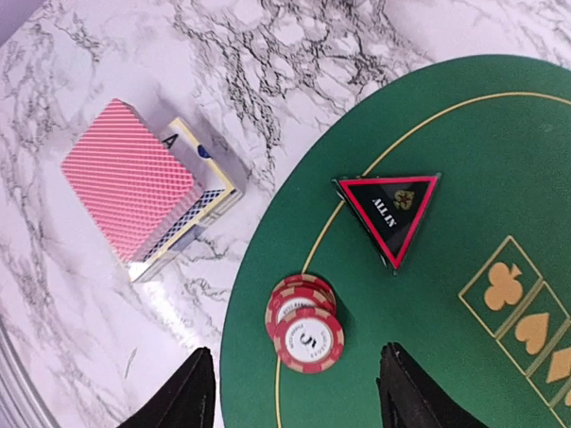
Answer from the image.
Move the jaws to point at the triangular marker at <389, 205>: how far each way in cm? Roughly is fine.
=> right 6 cm, up 0 cm
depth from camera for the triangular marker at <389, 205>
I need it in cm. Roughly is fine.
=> 19 cm
